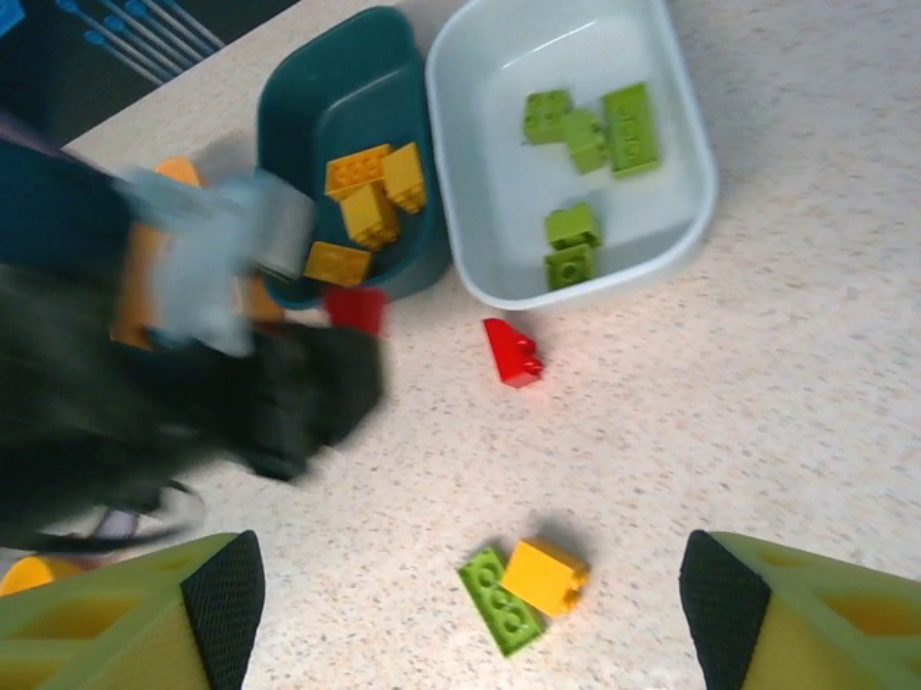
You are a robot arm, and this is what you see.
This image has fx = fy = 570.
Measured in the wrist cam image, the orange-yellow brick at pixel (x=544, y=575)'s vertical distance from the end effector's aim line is twenty centimetres down.
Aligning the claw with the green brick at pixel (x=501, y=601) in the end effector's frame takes two centimetres to the right and twenty-four centimetres down.
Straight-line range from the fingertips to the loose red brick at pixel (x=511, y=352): twenty-nine centimetres.
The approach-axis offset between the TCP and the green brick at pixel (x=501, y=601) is nineteen centimetres.
